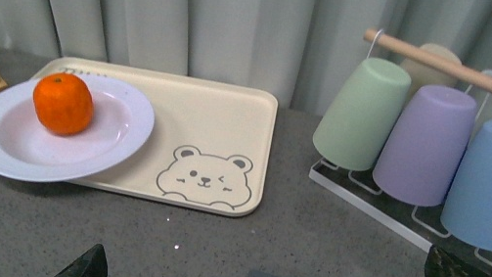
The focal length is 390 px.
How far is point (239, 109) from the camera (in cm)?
60.0
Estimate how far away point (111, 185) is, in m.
0.446
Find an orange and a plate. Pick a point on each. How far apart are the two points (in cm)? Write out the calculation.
Orange: pixel (64, 103), depth ≈ 47.9 cm
Plate: pixel (11, 148), depth ≈ 47.5 cm
Gap in the image plane ≈ 8.5 cm
Depth gap = 47.9 - 47.5 = 0.4 cm
Distance = sqrt(gap in the image plane^2 + depth gap^2) = sqrt(8.5^2 + 0.4^2) = 8.5 cm
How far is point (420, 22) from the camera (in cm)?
54.3
